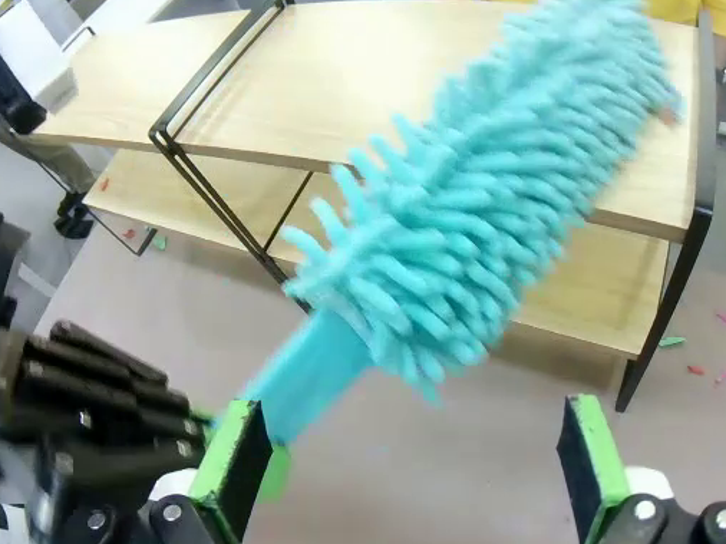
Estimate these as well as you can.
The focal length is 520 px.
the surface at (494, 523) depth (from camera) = 49.2 cm
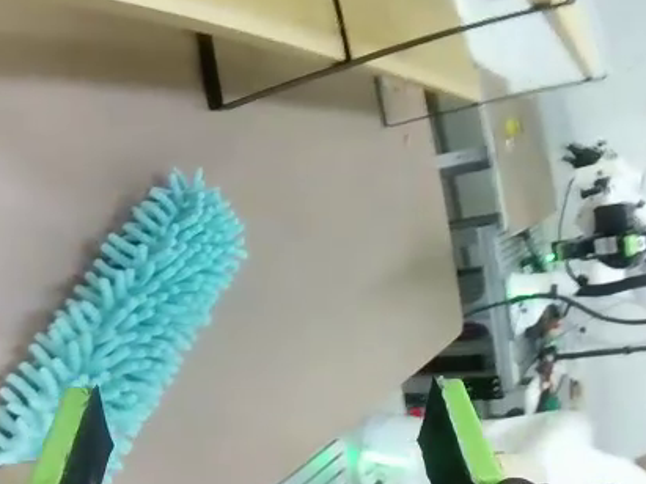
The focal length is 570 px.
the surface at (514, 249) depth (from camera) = 222.5 cm
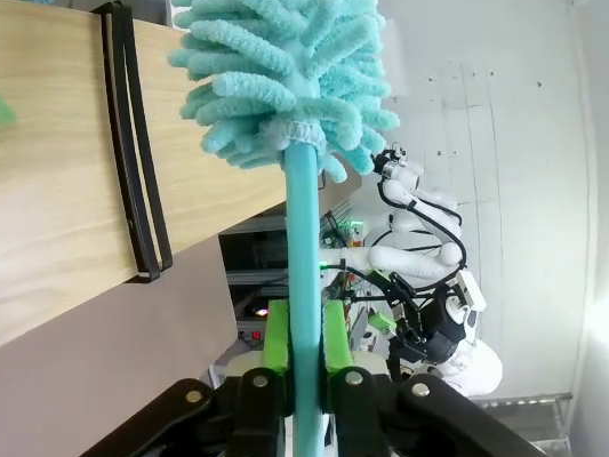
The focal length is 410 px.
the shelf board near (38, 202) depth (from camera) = 20.5 cm
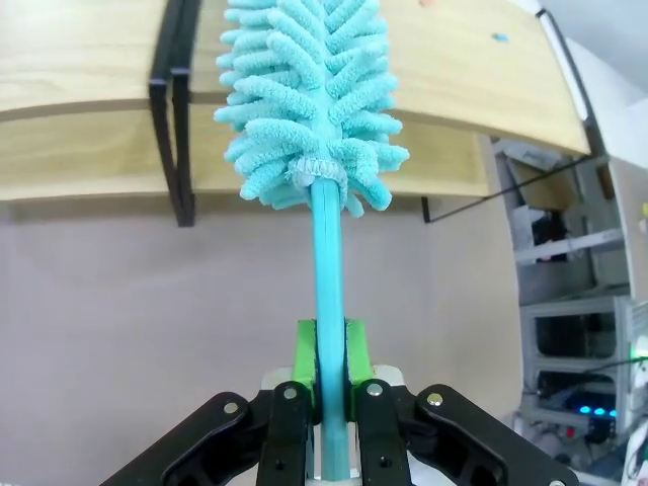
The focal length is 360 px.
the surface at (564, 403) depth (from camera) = 167.2 cm
